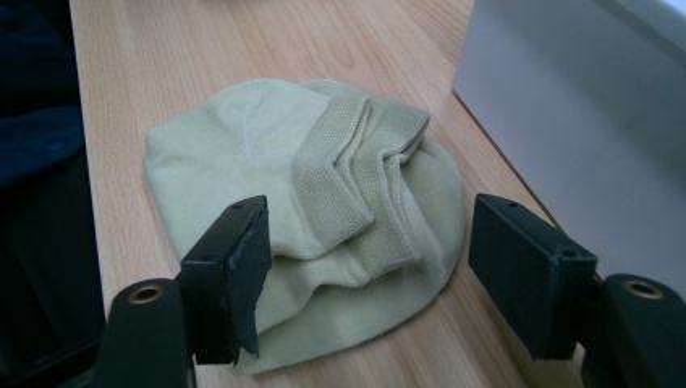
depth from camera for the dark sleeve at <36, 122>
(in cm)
22.7
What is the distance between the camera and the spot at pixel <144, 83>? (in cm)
17.3
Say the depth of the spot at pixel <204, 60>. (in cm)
18.1
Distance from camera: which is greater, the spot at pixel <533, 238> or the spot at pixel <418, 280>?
spot at pixel <418, 280>
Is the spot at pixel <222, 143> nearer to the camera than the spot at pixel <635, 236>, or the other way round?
spot at pixel <635, 236>
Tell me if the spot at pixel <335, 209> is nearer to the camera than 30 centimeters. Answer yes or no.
Yes
